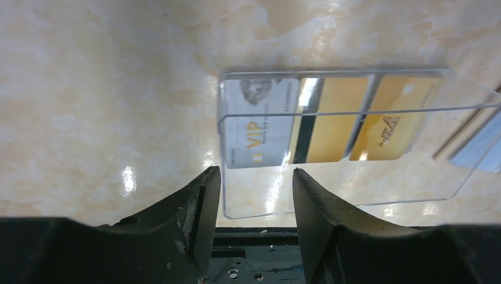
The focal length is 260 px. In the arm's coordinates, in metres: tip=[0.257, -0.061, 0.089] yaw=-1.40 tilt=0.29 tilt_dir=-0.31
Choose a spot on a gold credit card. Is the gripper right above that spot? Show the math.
Gold credit card: at (406, 93)
Where the gripper would land: (242, 113)
Gap right in the image ≈ 0.133 m
Gap up in the image ≈ 0.015 m
Image right, in the arm's axes = (cos(yaw), sin(yaw)) = (cos(-1.40), sin(-1.40)) = (0.170, -0.985)
Image up, in the arm's axes = (-sin(yaw), cos(yaw)) = (0.985, 0.170)
Move = gap right × image right + gap up × image up = 0.133 × (0.170, -0.985) + 0.015 × (0.985, 0.170) = (0.037, -0.128) m
Goal = tip + move = (0.257, -0.061) + (0.037, -0.128) = (0.294, -0.189) m
Length of the move = √(0.037² + (-0.128)²) = 0.133 m
Lined up (within 0.02 m)? 0.133 ≥ 0.02, so no
